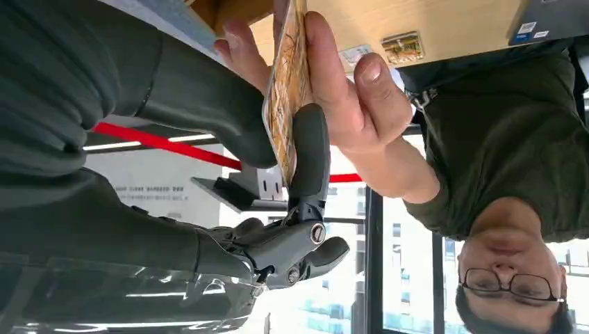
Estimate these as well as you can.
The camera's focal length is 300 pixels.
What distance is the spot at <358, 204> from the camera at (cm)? Maybe 333.4 centimetres.
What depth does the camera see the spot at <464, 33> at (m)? About 0.446 metres from the camera.
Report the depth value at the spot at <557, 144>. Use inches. About 25.2 inches from the camera.
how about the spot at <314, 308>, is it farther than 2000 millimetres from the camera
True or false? true
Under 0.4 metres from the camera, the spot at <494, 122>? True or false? false
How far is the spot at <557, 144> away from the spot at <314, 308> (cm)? It comes to 312.1 centimetres.
